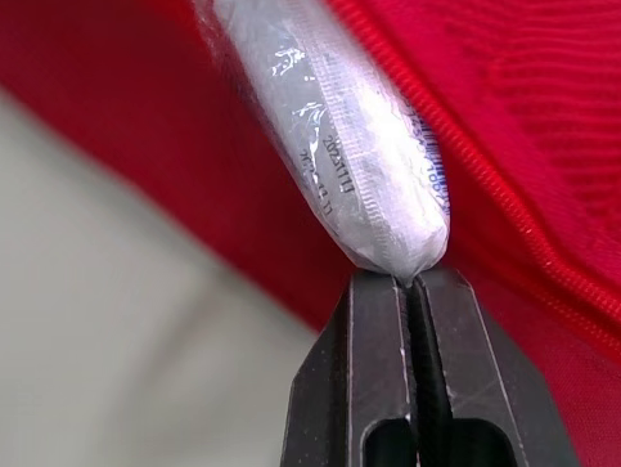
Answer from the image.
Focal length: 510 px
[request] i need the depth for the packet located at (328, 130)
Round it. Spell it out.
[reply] Eight centimetres.
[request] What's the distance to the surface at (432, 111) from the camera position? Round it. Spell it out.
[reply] Eight centimetres.
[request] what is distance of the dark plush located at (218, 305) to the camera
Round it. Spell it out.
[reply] Not found.
